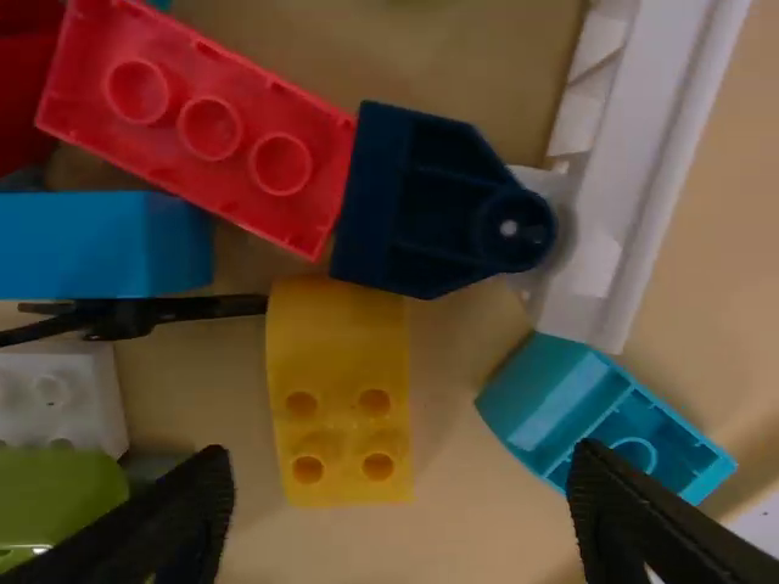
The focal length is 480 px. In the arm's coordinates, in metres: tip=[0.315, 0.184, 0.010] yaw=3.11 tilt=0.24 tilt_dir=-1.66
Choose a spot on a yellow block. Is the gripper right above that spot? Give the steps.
Yellow block: pixel (342, 400)
Where the gripper would land: (401, 430)
Offset right in the image ≈ -0.013 m
Offset up in the image ≈ 0.008 m
Image right, in the arm's axes = (cos(yaw), sin(yaw)) = (cos(3.11), sin(3.11)) = (-1.000, 0.032)
Image up, in the arm's axes = (-sin(yaw), cos(yaw)) = (-0.032, -1.000)
Move = offset right × image right + offset up × image up = -0.013 × (-1.000, 0.032) + 0.008 × (-0.032, -1.000) = (0.013, -0.008) m
Target = tip + move = (0.315, 0.184) + (0.013, -0.008) = (0.328, 0.176) m
Length of the move = √(0.013² + (-0.008)²) = 0.015 m
Lined up (within 0.02 m)? 0.015 < 0.02, so yes
